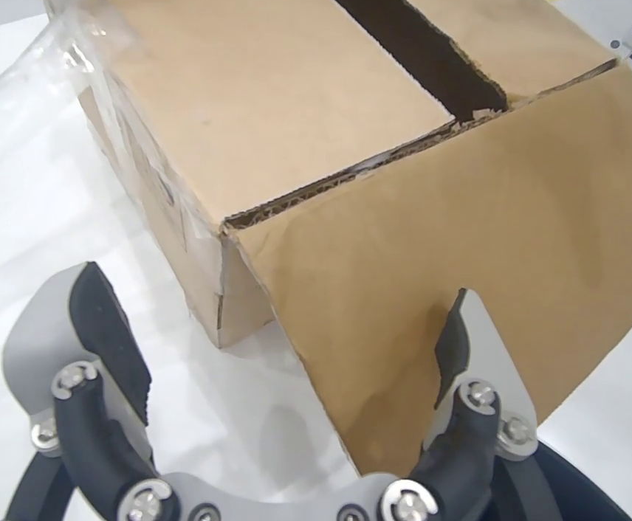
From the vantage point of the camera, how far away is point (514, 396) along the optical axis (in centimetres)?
9.1

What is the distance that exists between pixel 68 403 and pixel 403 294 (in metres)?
0.107

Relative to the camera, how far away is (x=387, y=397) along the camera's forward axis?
0.123m

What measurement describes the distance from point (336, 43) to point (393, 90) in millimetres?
35

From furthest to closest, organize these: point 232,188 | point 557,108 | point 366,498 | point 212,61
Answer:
point 557,108, point 212,61, point 232,188, point 366,498

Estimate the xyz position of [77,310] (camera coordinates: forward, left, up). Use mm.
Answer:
(83, 61, -13)

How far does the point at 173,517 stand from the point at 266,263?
7.1cm

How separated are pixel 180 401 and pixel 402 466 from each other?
6.18 inches

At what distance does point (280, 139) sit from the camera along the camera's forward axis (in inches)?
5.18

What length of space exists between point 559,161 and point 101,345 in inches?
8.34

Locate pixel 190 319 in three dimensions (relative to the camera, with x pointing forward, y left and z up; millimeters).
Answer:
(248, 91, -43)

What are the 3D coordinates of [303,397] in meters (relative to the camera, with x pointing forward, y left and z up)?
(0.246, 0.008, -0.097)

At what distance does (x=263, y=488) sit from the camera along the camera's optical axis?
212mm

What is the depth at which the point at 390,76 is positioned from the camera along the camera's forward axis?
6.22 inches

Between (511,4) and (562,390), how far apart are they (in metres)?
0.255

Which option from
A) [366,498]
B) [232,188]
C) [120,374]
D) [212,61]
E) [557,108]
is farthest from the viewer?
[557,108]

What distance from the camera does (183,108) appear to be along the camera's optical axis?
130mm

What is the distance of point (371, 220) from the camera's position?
5.07 inches

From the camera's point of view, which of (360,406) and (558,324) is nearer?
(360,406)

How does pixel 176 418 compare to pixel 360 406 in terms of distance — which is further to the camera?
pixel 176 418

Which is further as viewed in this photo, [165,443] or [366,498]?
[165,443]

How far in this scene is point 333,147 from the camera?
0.135 metres

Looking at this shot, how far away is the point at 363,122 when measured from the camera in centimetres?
14.4
